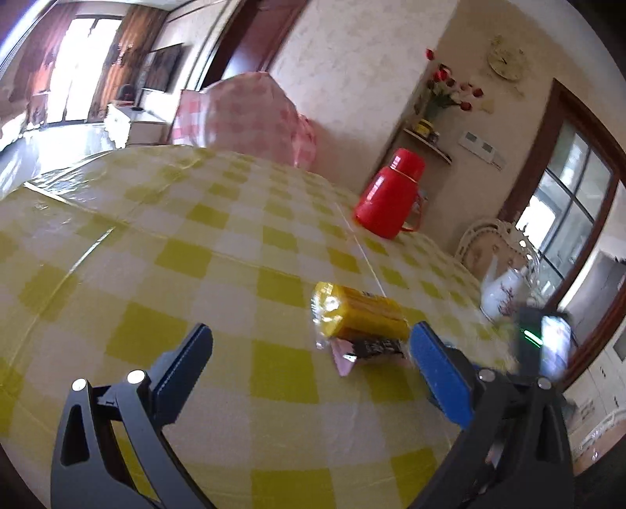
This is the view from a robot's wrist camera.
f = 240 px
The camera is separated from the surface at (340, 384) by 19 cm.
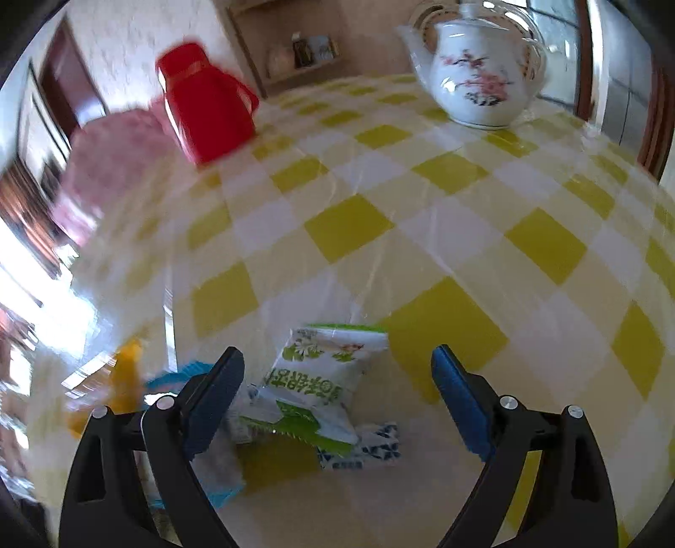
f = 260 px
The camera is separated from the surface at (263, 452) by 11 cm.
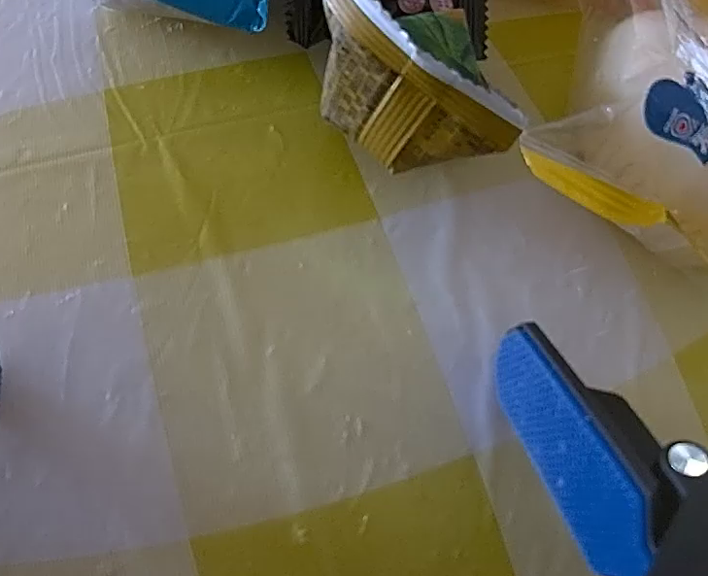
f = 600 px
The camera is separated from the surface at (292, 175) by 14 cm.
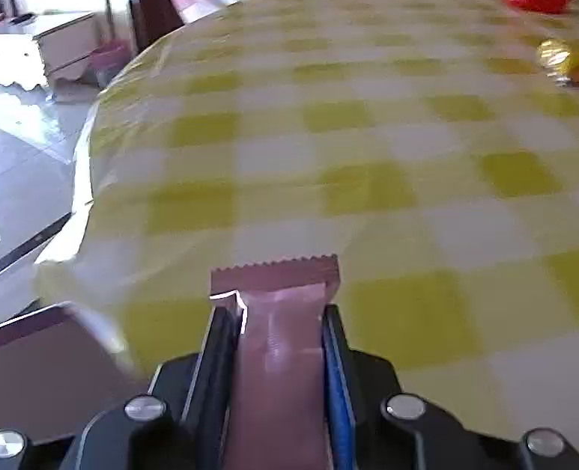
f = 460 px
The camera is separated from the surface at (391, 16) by 67 cm.
